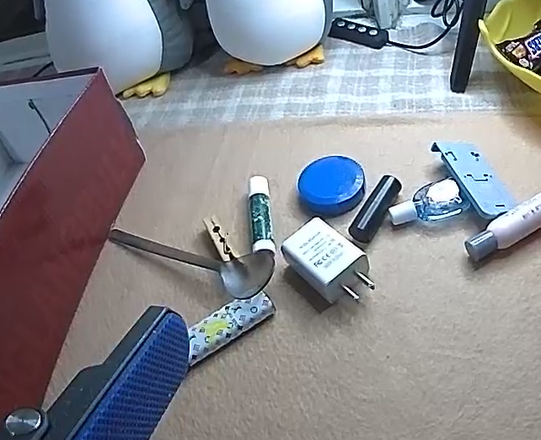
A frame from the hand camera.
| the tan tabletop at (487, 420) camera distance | 10.0 in. |
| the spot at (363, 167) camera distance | 15.6 in. |
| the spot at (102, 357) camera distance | 13.6 in. |
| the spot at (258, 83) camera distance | 19.9 in. |
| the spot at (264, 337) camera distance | 12.8 in. |
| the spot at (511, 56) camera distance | 15.5 in. |
